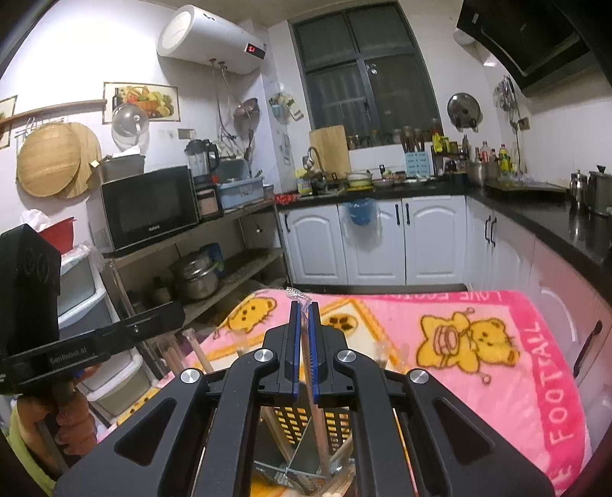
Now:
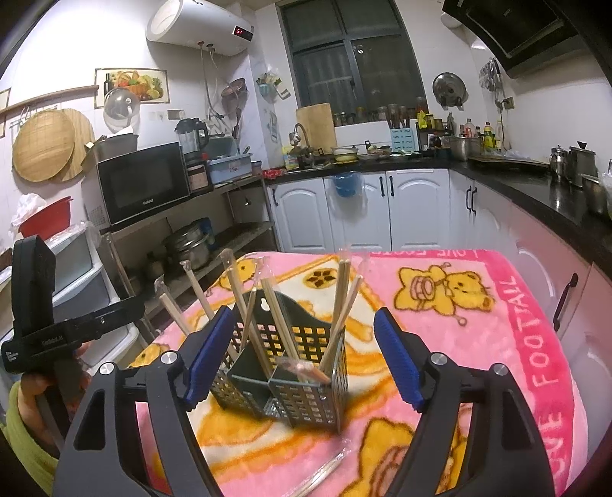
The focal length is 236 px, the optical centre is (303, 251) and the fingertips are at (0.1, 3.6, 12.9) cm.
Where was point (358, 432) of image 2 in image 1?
out of view
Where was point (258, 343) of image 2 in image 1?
[274, 424]
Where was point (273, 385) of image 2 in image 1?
[290, 474]
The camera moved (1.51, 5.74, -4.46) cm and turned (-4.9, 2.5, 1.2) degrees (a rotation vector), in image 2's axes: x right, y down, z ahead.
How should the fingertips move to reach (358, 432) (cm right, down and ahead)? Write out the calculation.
In image 1: out of view, so can't triangulate
Estimated depth: about 20.9 cm
Right of the camera: about 6.5 cm
Down from the camera: about 21.3 cm
Offset = (right, down, depth) - fingertips = (6.5, 21.3, 20.9) - (0.1, 3.6, 12.9) = (6.4, 17.7, 8.0) cm
Between the fingers? no
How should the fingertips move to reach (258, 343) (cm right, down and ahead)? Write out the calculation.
In image 1: (274, 424)
Lens distortion: too large to triangulate
Estimated depth: about 25.9 cm
Right of the camera: about -5.3 cm
Down from the camera: about 10.8 cm
Offset = (right, down, depth) - fingertips = (-5.3, 10.8, 25.9) - (0.1, 3.6, 12.9) = (-5.4, 7.2, 13.0) cm
Between the fingers? no
